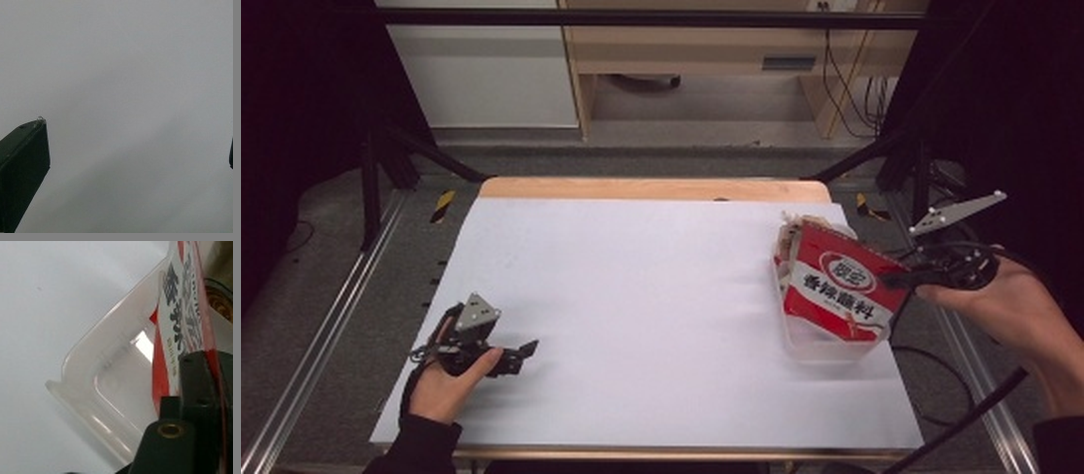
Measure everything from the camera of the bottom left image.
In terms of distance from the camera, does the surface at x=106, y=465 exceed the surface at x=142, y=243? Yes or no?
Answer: no
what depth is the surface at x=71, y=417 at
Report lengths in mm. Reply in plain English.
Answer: I'd estimate 296 mm.
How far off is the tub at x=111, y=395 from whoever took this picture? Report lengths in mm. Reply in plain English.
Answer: Around 296 mm.
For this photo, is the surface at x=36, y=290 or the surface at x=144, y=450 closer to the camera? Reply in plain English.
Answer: The closer one is the surface at x=144, y=450.
